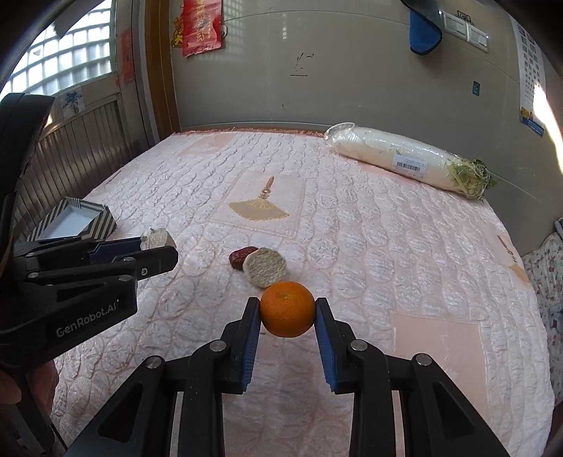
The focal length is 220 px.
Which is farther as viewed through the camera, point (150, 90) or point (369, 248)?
point (150, 90)

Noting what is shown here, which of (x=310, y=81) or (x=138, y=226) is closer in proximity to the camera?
(x=138, y=226)

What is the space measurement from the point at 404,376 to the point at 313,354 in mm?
82

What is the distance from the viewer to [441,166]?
0.264 meters

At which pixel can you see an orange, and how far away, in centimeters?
(288,309), 10.7 centimeters

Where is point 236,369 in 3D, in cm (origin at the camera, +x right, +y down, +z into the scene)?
(-1.7, 4.3, 6.8)

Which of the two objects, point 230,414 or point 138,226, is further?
point 138,226

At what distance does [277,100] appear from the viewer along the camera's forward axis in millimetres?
554

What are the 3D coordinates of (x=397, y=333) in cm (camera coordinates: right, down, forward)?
(8.9, 6.5, 14.2)

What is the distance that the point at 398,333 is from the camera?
14.2 centimetres

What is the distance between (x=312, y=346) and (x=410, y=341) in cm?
7.7

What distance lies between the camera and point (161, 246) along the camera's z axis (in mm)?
140

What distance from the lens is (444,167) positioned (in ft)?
0.857

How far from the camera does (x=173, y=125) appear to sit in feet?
2.114

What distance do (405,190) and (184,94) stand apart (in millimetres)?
774

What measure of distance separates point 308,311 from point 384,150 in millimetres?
313

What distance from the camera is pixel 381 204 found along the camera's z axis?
0.260 meters

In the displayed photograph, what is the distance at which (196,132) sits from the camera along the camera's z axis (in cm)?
52.8
